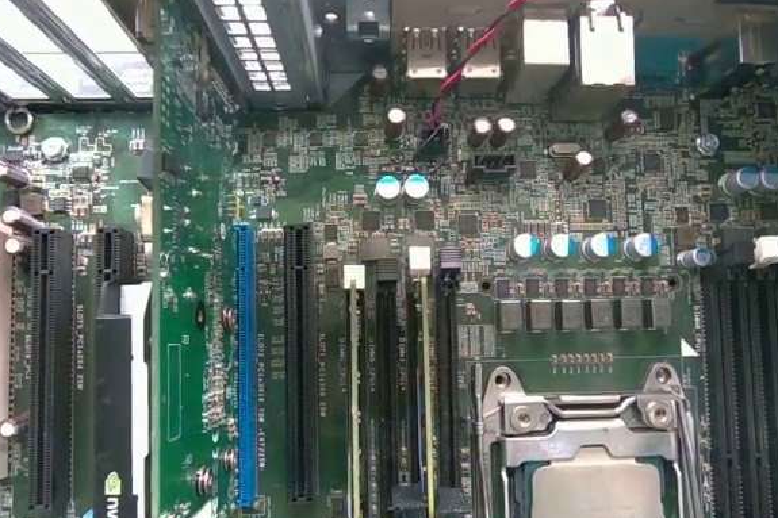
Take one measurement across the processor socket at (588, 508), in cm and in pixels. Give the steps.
Real size ≈ 4.4 cm
Endpoints: (531, 506), (663, 512)
Size in pixels = √((663 − 531)² + (512 − 506)²) = 132 px
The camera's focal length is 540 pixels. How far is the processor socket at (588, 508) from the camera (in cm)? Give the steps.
Distance = focal length × real size ÷ size in pixels = 540 × 4.4 ÷ 132 = 18.0 cm
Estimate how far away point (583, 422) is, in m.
0.178
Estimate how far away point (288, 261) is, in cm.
17.8
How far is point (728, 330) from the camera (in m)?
0.186
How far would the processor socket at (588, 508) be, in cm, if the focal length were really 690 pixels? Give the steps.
Distance = focal length × real size ÷ size in pixels = 690 × 4.4 ÷ 132 = 23.0 cm
